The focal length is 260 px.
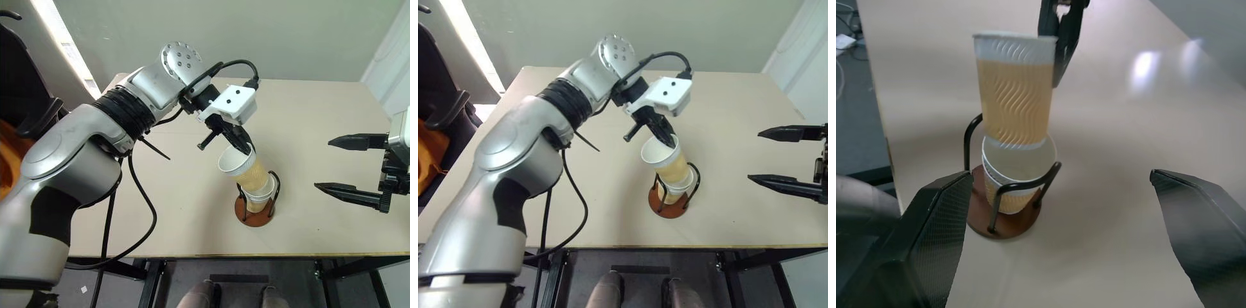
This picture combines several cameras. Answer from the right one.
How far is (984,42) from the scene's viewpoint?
0.17 m

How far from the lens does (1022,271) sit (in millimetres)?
290

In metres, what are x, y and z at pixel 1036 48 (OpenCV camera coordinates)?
(-0.003, -0.070, 0.171)

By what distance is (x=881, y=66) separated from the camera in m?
0.41

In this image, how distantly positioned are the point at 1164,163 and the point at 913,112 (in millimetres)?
407

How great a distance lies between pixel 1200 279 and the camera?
7.4 cm

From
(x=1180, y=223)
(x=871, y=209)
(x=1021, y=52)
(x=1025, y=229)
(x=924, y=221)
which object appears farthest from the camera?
(x=871, y=209)

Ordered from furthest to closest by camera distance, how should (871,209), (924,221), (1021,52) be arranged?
1. (871,209)
2. (1021,52)
3. (924,221)

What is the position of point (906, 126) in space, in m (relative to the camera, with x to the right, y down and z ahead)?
(-0.190, -0.039, 0.359)

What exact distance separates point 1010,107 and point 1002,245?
177mm

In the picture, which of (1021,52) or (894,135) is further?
(894,135)

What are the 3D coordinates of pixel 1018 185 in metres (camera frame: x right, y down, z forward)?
(-0.020, 0.028, 0.231)

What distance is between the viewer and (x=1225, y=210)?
0.07 meters

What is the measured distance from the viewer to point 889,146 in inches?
13.33

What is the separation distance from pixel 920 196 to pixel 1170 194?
0.08 meters

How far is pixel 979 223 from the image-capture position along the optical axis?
0.30 m

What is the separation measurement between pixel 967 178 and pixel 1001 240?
226 millimetres

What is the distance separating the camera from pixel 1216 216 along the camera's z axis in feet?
0.23

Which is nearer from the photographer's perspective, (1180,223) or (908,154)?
(1180,223)

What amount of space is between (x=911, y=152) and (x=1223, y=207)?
0.35 metres

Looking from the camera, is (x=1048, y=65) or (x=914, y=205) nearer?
(x=914, y=205)

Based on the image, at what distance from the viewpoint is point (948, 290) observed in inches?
2.95
